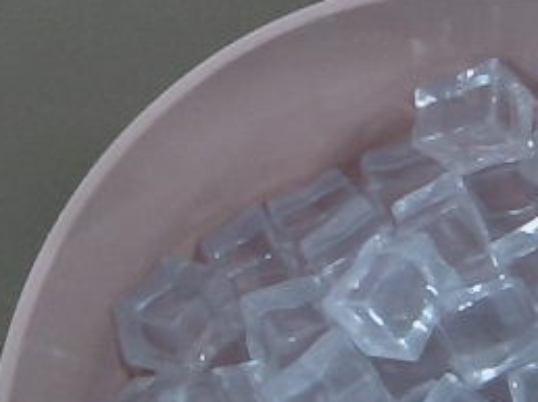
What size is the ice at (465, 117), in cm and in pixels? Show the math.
Physical size ≈ 3.1 cm
Edge pixels: (414, 129), (534, 101)
Size in the image = √((534 - 414)² + (129 - 101)²) = 123 px
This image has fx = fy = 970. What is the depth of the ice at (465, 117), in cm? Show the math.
Depth = focal length · physical size / size in the image = 970 · 3.1 / 123 = 24.4 cm
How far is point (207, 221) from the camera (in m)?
0.258
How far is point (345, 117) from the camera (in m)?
0.256
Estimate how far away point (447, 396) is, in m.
0.226
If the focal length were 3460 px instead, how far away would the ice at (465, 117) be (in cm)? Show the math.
Depth = focal length · physical size / size in the image = 3460 · 3.1 / 123 = 87.2 cm
